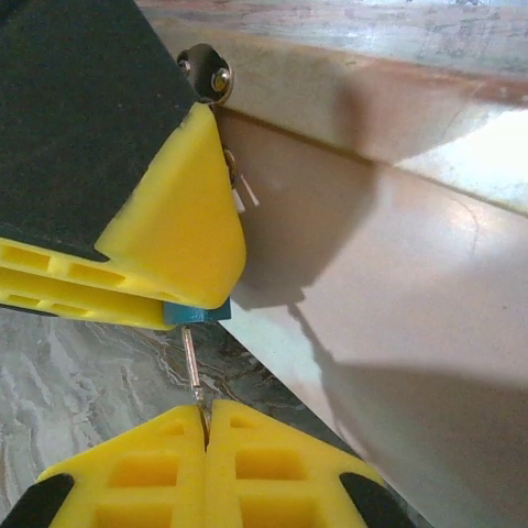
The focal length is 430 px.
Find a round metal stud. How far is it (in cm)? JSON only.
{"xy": [207, 72], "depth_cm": 9.9}
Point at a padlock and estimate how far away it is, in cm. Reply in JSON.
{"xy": [197, 316], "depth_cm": 9.9}
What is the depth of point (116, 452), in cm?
7.1
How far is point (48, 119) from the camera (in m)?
0.064
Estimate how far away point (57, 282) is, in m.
0.101
